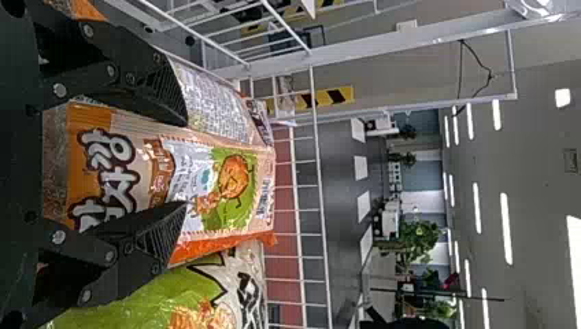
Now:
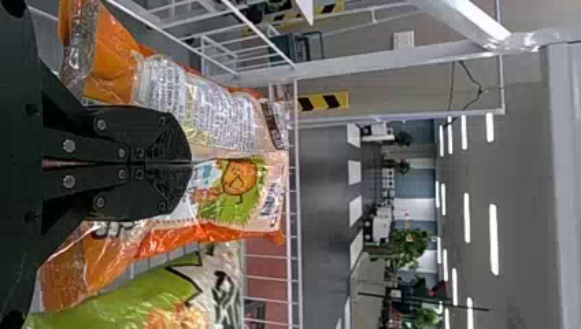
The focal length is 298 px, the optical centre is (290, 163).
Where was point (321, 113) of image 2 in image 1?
[326, 108]
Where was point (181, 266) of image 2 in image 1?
[203, 265]
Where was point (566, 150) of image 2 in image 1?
out of view
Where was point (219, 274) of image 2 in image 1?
[243, 276]
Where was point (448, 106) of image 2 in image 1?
[457, 94]
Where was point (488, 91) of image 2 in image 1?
[499, 76]
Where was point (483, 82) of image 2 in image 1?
[492, 67]
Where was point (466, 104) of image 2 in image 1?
[476, 91]
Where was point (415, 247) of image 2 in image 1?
[426, 240]
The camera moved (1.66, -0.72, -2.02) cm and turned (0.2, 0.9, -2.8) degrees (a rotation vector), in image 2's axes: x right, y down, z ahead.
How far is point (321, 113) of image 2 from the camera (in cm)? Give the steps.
Same point in image 1: (326, 108)
Lens distortion: small
Corrected for the turn = (326, 108) rotated by (-0.2, -0.9, 2.8) degrees = (324, 111)
Parallax in x = 324 - 321 = 3 px, too small to triangulate
Depth ~ 207.5 cm
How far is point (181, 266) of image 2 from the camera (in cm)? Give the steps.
Same point in image 1: (203, 265)
Lens distortion: small
Corrected for the turn = (203, 265) rotated by (-0.2, -0.9, 2.8) degrees = (193, 262)
Parallax in x = 193 - 181 = 12 px
Pixels from centre = 193 - 290 = -97 px
Depth = (focal length * move right - pixels from centre * move ahead) / parallax = (298 * 1.66 - (-97) * (-2.02)) / 12 = (494.68 - 195.94) / 12 = 298.74 / 12 = 24.9 cm
